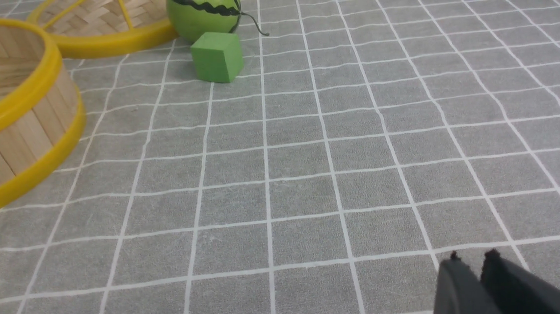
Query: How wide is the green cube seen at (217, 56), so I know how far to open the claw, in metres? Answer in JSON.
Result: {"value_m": 0.049}
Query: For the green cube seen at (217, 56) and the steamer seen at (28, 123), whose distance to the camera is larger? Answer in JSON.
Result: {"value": "green cube"}
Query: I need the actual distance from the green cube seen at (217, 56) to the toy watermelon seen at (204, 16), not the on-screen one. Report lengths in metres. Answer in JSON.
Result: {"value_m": 0.068}
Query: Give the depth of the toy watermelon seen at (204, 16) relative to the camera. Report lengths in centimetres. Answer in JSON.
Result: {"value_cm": 45.5}
